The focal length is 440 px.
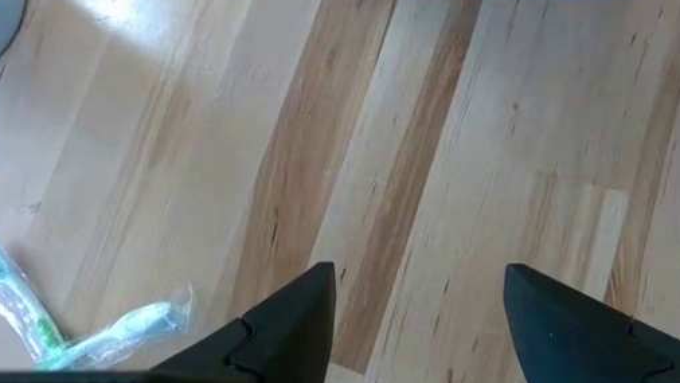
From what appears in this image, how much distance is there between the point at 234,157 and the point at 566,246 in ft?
0.570

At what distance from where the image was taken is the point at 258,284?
0.222 meters

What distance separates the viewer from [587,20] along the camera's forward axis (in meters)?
0.203

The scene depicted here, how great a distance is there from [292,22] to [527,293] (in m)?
0.216

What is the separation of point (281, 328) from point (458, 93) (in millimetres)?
174

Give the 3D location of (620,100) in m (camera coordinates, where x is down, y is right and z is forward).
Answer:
(-0.042, 0.128, 0.190)

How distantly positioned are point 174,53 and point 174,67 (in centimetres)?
1.0

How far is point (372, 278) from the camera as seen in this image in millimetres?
205

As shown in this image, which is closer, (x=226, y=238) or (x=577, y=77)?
(x=577, y=77)

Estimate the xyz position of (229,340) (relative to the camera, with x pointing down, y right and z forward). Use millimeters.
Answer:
(23, -17, 68)

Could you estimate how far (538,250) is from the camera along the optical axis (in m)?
0.185

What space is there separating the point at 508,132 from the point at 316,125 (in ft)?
0.321

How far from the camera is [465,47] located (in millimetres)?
219

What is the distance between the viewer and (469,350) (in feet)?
0.603

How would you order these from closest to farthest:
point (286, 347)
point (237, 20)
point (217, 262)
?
1. point (286, 347)
2. point (217, 262)
3. point (237, 20)

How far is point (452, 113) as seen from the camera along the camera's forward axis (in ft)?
0.698

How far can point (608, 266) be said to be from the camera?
175 mm

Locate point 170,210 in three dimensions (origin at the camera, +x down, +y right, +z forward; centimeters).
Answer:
(1.1, -9.4, 24.9)

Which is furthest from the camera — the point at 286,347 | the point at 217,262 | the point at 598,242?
the point at 217,262

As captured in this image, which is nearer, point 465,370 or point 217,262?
point 465,370

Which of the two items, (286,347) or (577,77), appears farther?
(577,77)

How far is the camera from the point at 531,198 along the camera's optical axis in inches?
7.54

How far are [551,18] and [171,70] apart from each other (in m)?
0.215
